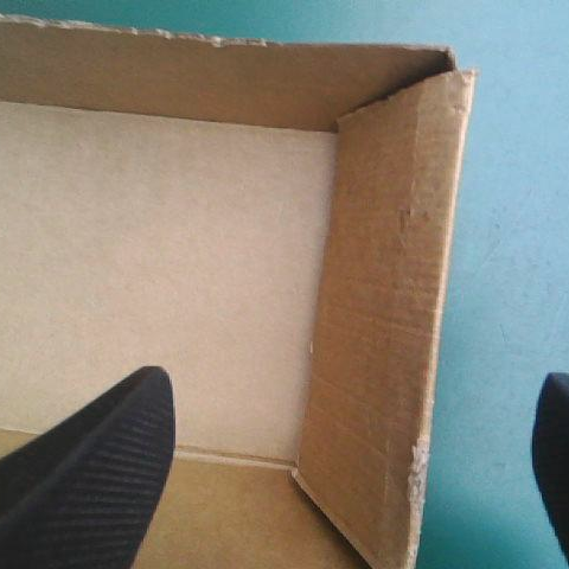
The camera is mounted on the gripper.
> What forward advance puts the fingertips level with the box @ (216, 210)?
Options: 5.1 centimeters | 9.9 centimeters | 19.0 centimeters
19.0 centimeters
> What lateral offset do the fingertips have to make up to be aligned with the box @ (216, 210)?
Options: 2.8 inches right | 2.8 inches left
2.8 inches left
